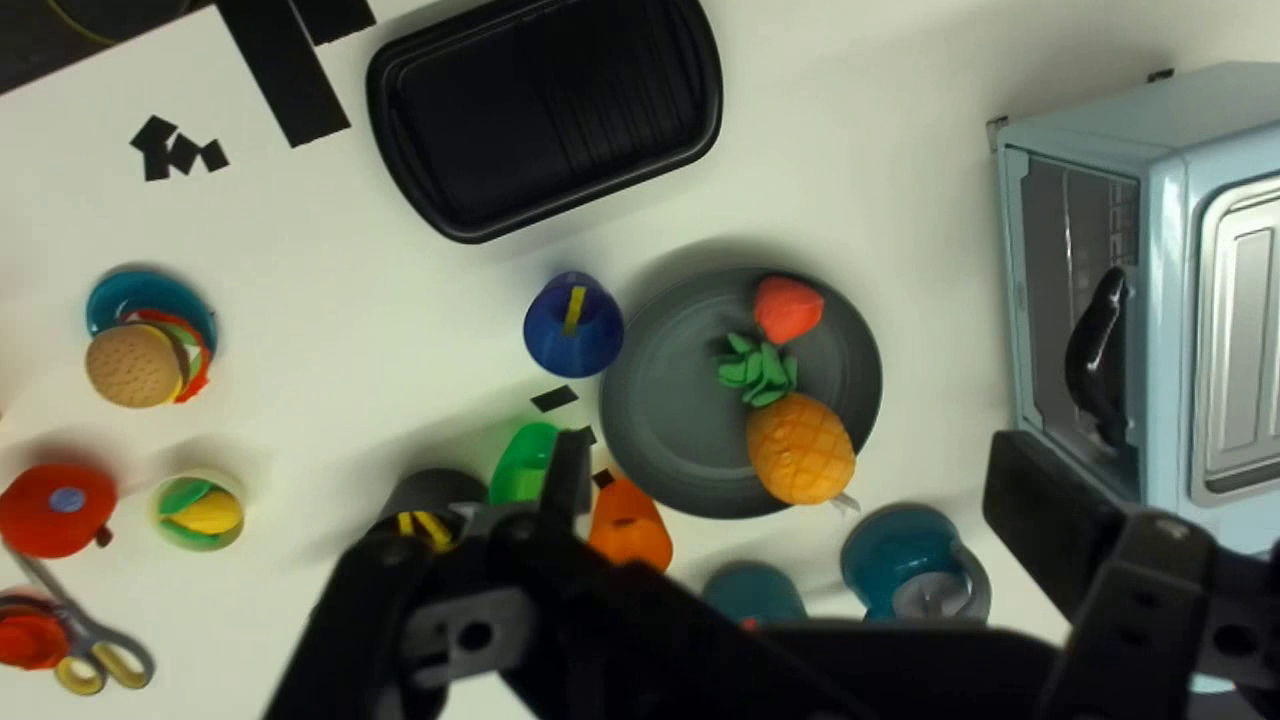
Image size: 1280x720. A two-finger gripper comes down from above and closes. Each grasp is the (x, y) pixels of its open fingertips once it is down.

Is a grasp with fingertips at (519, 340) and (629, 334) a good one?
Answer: Yes

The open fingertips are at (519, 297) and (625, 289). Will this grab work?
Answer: Yes

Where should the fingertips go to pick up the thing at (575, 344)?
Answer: [[517, 320], [629, 318]]

